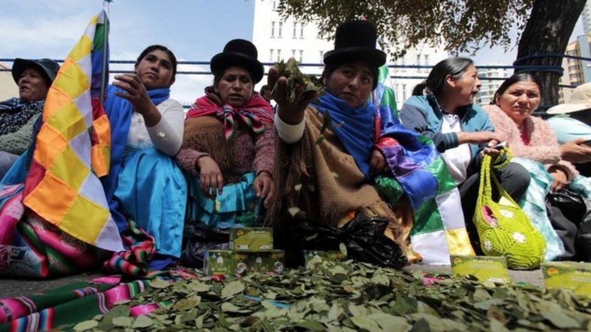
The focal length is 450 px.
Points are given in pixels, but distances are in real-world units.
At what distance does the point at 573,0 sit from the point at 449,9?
2738 mm

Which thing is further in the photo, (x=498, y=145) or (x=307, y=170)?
(x=498, y=145)

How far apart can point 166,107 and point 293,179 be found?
96cm

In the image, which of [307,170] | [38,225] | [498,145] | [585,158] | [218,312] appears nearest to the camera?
[218,312]

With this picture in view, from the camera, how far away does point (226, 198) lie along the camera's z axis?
245cm

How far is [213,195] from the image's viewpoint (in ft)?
7.68

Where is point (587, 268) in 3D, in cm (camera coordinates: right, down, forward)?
(98, 35, 150)

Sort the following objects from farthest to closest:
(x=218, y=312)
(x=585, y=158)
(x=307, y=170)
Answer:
(x=585, y=158)
(x=307, y=170)
(x=218, y=312)

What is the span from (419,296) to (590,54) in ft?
29.2

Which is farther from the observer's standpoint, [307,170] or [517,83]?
[517,83]

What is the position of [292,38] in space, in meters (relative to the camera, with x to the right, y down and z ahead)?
(-0.26, -9.96, 34.88)

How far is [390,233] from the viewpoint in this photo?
2.47 metres

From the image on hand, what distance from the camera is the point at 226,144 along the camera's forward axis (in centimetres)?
259

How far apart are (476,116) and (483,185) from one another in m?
0.70

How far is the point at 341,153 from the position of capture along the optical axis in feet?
8.26

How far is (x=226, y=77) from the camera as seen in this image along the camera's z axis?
2.81 meters

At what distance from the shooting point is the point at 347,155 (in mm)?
2547

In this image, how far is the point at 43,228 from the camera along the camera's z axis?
200 cm

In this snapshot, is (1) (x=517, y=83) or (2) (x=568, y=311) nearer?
(2) (x=568, y=311)

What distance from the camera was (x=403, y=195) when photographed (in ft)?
8.89

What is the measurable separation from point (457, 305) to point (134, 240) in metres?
1.59

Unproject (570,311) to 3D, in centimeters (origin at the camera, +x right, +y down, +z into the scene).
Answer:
(75, 40, 122)

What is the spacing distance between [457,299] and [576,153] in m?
2.66
